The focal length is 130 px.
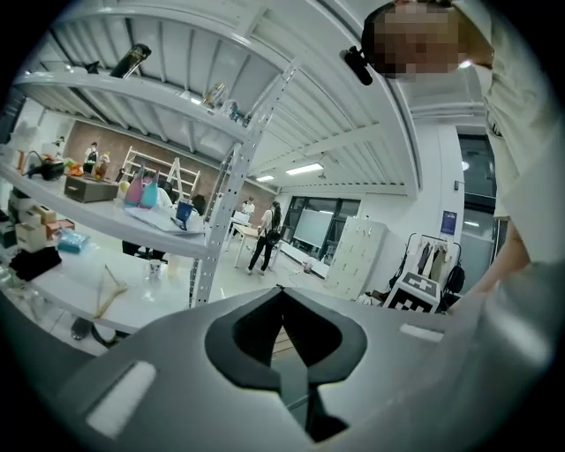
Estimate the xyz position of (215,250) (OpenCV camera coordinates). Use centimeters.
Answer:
(-22.7, 9.1, 42.6)

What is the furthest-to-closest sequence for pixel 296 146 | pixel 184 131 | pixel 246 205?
pixel 246 205
pixel 296 146
pixel 184 131

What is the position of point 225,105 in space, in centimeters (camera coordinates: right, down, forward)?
(-19.6, -41.2, 35.2)

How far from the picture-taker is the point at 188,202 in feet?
1.870

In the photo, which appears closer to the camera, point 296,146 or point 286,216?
point 296,146

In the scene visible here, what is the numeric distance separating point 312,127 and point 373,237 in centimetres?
246.5

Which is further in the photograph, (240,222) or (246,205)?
(246,205)

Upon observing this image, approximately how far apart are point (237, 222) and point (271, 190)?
77.60 inches

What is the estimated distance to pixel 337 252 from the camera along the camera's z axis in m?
3.058

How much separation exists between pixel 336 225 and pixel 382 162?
235.9cm

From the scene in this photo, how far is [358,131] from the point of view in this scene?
162.7 centimetres

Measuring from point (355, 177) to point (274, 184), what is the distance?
309.3cm

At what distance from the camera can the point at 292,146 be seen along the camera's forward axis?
256.3cm

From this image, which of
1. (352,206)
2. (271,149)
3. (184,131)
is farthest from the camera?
(352,206)

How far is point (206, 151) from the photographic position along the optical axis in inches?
28.13

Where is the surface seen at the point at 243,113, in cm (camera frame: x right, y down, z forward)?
(-29.6, -84.6, 82.7)

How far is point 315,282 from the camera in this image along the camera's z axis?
10.810 ft

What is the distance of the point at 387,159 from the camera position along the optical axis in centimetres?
198.1

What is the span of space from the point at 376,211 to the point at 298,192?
2.826 meters

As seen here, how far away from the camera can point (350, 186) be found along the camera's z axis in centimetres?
361.1

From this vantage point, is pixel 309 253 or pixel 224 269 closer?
pixel 224 269

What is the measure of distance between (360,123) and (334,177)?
2.149 meters

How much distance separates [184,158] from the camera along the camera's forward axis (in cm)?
414.3
